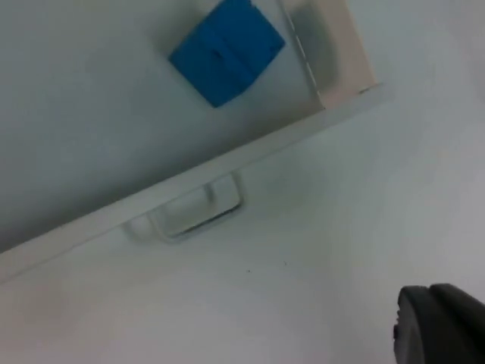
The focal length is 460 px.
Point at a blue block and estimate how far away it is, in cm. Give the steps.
Pixel: (227, 52)
Endpoints: (193, 85), (263, 15)
Span in pixels = √((263 - 193)² + (85 - 15)²) = 99 px
Actual span ≈ 6.9 cm
Depth = focal length · actual span / span in pixels = 460 · 6.9 / 99 = 32.1 cm
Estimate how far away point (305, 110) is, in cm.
39.1
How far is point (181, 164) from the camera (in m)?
0.33
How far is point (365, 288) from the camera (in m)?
0.38
